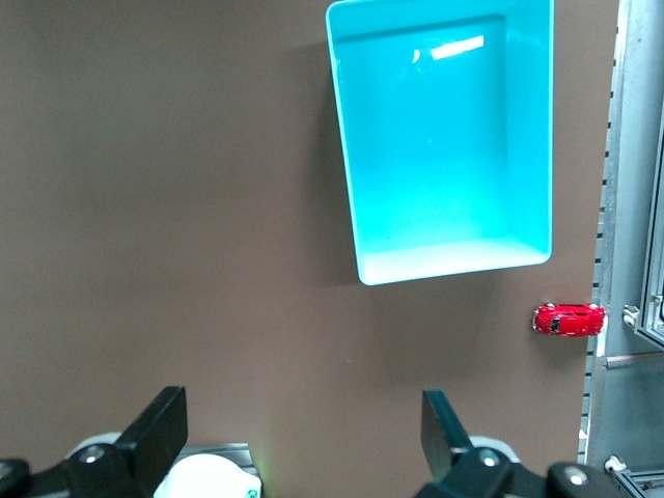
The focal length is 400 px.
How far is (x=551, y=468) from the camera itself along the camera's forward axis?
0.100 meters

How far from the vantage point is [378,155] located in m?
0.559

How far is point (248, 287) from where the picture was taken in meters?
0.612

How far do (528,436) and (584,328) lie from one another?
22.9 cm

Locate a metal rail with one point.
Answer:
(607, 208)

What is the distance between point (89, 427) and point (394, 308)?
0.558 metres

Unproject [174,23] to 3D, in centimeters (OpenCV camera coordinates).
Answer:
(-20.6, -29.4, 51.3)

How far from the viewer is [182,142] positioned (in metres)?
0.553

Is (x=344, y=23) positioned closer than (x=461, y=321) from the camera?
Yes

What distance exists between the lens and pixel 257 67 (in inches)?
20.81

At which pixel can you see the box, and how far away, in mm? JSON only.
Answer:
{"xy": [447, 144], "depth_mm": 556}

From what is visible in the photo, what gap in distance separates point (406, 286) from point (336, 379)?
7.62 inches

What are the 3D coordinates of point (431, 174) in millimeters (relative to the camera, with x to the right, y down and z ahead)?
(136, -108, 567)

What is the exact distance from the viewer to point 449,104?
1.777ft

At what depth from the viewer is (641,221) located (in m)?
1.360

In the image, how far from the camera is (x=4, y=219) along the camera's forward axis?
57.9cm

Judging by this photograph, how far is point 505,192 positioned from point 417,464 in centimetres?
49.4

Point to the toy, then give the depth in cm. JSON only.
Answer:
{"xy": [568, 319], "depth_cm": 60.1}

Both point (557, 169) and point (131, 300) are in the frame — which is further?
point (131, 300)

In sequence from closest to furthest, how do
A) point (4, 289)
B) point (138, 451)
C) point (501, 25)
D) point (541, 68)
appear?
point (138, 451) < point (541, 68) < point (501, 25) < point (4, 289)
